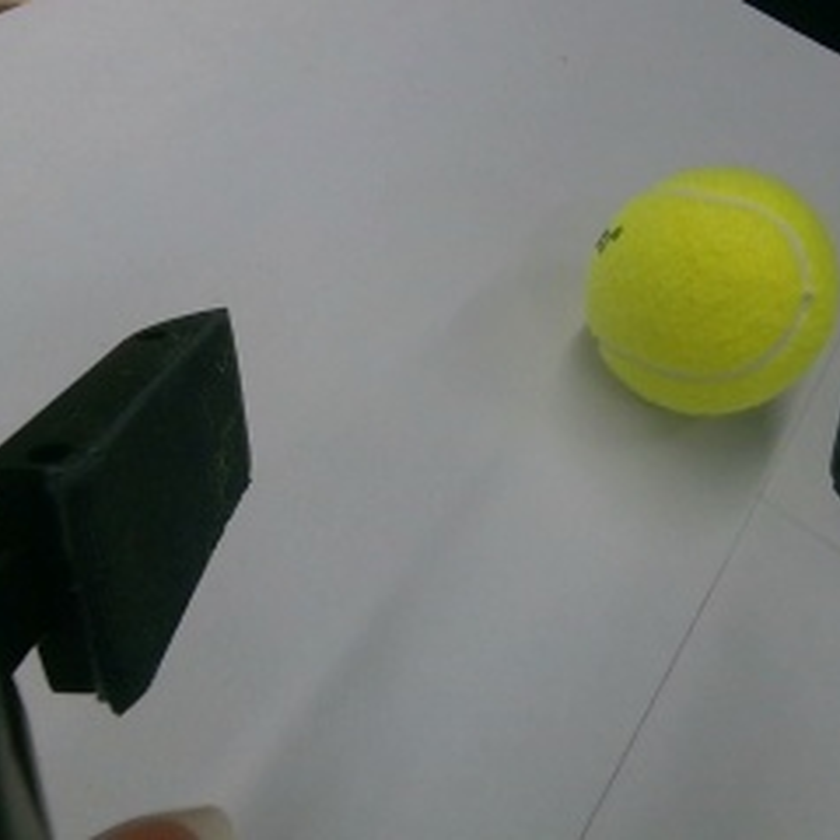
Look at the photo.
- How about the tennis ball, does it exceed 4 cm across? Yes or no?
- Yes.
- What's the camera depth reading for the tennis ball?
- Approx. 18.0 cm.
